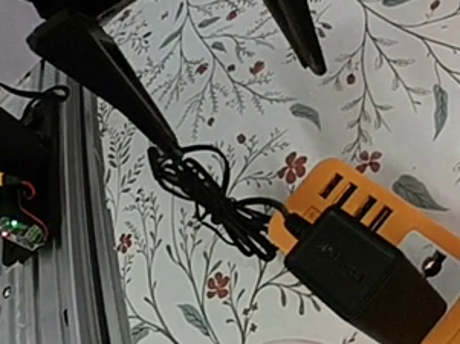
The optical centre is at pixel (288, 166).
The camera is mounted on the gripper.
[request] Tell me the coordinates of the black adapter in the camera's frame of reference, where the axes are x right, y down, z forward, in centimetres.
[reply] (1.9, 3.0, 15.0)
